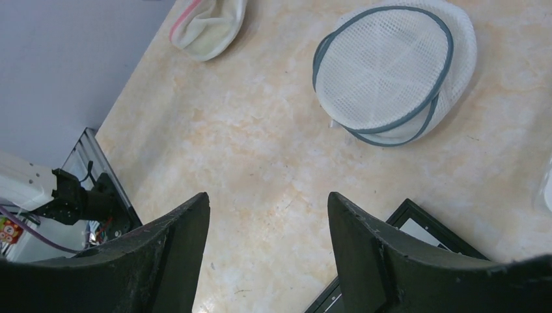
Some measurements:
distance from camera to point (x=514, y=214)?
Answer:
27.0 cm
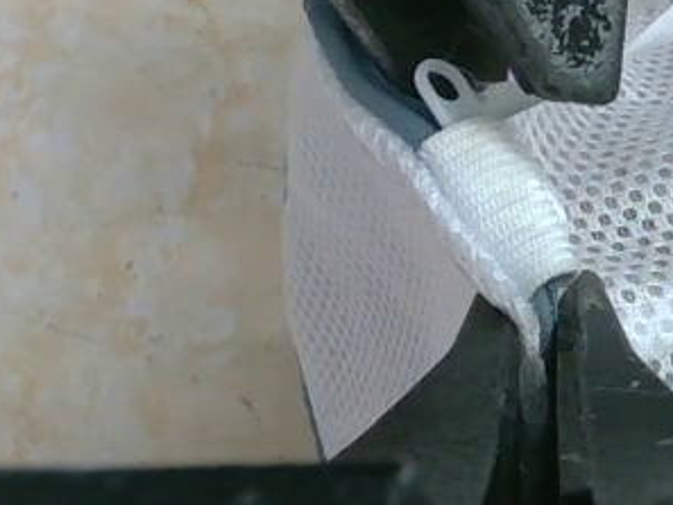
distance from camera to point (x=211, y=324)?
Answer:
35.5 cm
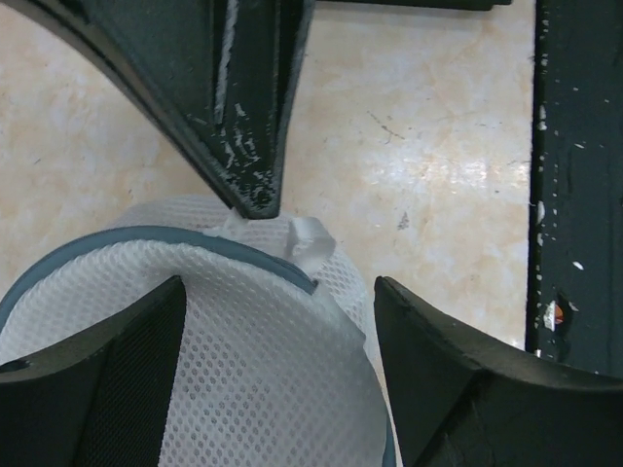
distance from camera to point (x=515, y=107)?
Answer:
29.4 cm
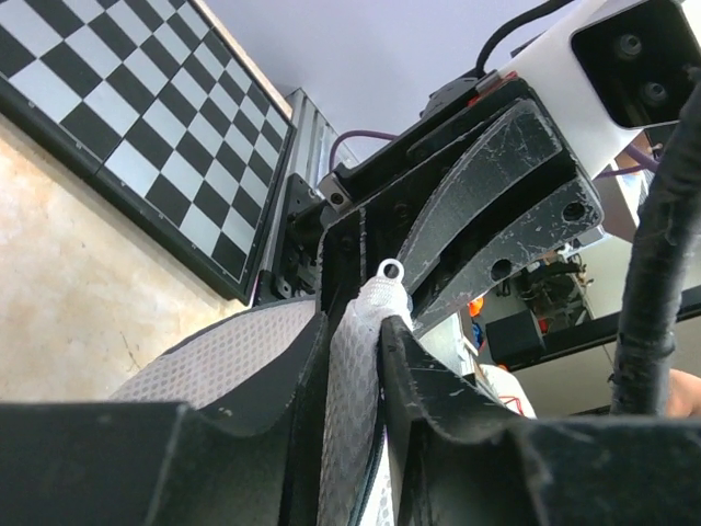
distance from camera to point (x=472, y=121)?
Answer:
17.6 cm
